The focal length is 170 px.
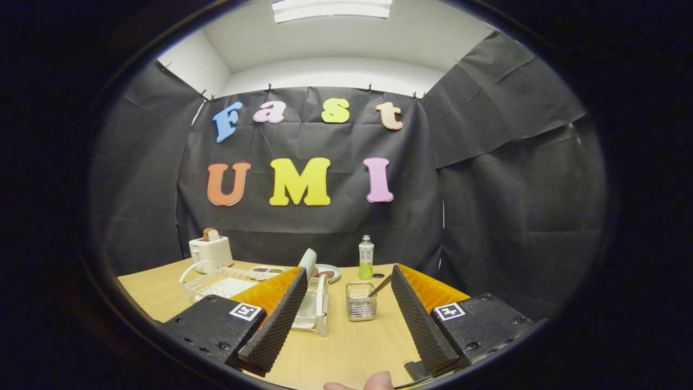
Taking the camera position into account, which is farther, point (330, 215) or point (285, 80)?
point (285, 80)

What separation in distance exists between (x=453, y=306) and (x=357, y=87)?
1.493 metres

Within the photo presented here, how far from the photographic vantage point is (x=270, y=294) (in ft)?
0.287

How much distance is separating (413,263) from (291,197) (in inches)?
33.17

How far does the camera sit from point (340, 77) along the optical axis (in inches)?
43.49

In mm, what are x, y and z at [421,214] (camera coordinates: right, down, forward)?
(420, 106, 986)

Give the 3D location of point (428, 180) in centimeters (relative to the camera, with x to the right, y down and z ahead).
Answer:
(48.3, -13.9, 101.6)

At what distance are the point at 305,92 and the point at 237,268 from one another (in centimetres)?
131.7

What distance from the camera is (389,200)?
0.992m

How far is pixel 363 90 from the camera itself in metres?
1.079

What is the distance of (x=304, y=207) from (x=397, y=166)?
1.979ft

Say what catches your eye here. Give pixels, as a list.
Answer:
- person [373, 381]

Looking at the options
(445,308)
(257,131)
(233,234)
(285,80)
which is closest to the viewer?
(445,308)

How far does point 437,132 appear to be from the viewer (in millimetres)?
980

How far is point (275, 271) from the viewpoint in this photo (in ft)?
2.164

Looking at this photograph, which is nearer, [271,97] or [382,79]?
[271,97]

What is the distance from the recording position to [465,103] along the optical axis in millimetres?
657

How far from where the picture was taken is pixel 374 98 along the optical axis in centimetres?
108.3
